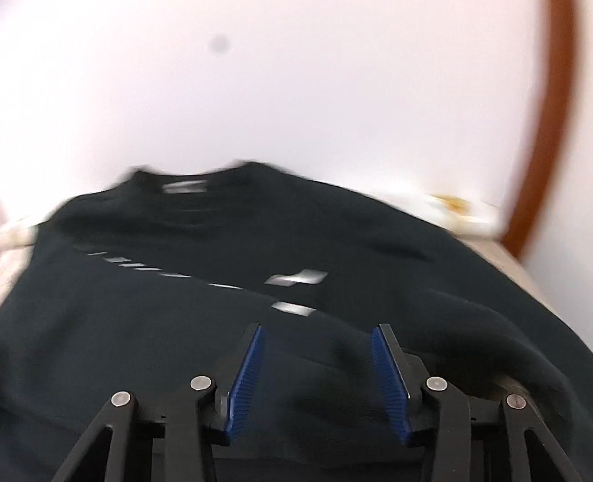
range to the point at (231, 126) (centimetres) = 32.1
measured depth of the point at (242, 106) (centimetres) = 31.0
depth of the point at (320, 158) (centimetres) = 35.7
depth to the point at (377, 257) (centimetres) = 30.0
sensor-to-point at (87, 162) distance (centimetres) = 30.5
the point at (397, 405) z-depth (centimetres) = 6.9
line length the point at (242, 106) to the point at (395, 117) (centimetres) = 20.2
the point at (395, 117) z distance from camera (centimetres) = 33.5
